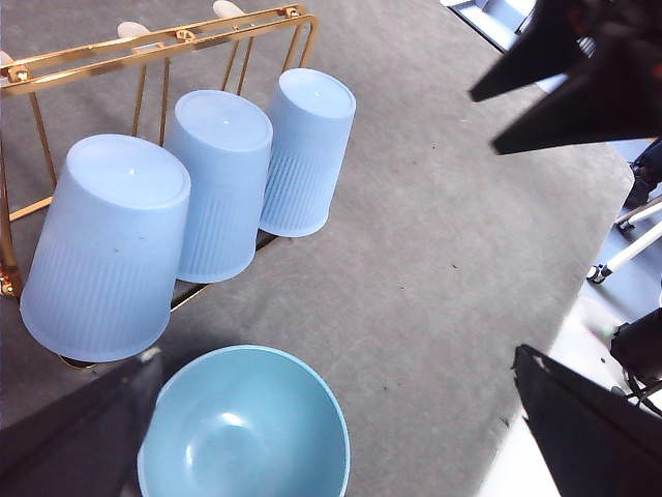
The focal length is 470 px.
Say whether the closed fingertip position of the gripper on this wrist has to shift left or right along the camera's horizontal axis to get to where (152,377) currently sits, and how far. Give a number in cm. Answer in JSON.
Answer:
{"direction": "left", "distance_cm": 4.7}

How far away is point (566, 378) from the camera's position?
10.1 centimetres

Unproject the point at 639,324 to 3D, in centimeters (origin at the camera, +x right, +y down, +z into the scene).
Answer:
(31.9, 8.0, 50.0)

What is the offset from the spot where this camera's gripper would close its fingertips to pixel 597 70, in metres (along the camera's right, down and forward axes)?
(0.100, -0.099, 0.062)

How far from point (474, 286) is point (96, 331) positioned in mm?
363

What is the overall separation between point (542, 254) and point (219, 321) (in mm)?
400

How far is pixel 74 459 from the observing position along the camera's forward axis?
0.089 meters

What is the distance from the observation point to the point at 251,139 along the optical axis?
0.275 meters

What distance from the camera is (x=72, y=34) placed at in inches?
18.83

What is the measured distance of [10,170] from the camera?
369 mm

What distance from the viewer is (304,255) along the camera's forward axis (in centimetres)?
43.2

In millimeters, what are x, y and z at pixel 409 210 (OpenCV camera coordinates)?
(78, -43, 523)

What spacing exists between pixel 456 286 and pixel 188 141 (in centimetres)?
31.8

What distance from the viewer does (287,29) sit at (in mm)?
639

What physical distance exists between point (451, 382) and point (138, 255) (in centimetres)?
29.1

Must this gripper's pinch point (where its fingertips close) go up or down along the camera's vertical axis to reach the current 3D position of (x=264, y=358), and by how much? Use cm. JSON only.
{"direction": "down", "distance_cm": 4.2}

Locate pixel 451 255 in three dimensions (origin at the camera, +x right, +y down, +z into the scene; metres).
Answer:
(0.122, 0.007, 0.508)

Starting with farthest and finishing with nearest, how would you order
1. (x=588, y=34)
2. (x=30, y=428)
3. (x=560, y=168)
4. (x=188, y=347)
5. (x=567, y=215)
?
(x=560, y=168)
(x=567, y=215)
(x=188, y=347)
(x=588, y=34)
(x=30, y=428)

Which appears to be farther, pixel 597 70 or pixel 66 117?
pixel 66 117

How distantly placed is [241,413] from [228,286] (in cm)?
10.8

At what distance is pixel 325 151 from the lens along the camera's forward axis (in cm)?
32.3

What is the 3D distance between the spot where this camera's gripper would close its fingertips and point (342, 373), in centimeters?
26.5

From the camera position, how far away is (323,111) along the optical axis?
12.06 inches

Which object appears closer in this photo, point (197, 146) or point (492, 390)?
point (197, 146)

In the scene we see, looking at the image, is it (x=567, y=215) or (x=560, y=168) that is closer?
(x=567, y=215)

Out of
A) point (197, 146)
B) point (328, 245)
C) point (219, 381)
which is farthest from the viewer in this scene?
point (328, 245)

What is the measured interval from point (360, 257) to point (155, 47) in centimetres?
26.4
